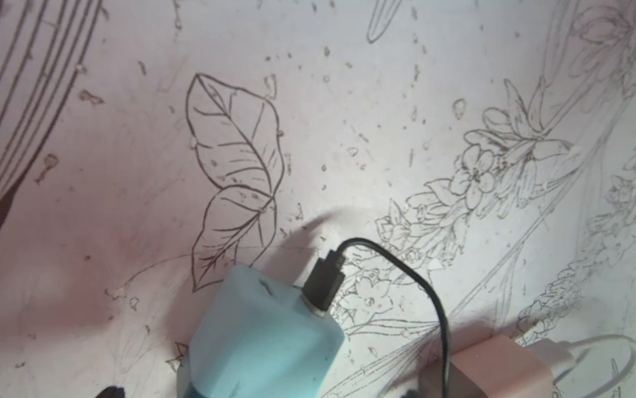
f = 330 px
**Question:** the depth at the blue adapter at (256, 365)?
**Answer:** 3.8 inches

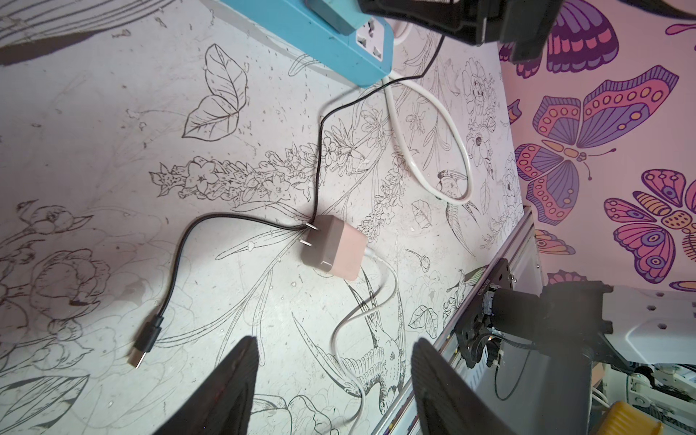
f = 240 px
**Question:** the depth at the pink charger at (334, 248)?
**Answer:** 7.5 inches

